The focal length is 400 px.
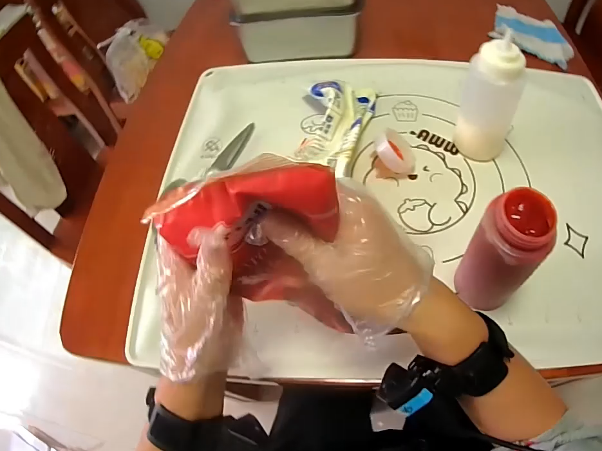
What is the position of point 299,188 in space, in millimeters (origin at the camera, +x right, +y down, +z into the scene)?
(-1, -18, 199)

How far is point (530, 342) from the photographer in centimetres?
35.3

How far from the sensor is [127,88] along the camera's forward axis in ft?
3.719

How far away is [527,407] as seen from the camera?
0.819ft

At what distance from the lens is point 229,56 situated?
664 mm

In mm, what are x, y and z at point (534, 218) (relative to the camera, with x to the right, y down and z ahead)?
(187, -8, 279)

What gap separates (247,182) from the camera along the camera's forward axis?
0.688 ft

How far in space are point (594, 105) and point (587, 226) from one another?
26.0 centimetres

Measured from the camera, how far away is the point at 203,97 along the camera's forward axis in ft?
2.020

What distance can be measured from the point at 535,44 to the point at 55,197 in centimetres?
115.1

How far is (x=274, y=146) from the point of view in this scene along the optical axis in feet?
1.800

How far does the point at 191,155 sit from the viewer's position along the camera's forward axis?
0.556 meters

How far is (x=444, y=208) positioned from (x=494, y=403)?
259 millimetres

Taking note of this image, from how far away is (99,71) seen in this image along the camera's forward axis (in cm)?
118.4

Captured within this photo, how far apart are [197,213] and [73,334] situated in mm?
360

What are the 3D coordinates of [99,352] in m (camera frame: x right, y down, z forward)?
(-0.258, 0.153, 0.434)

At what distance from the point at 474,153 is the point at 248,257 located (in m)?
0.359
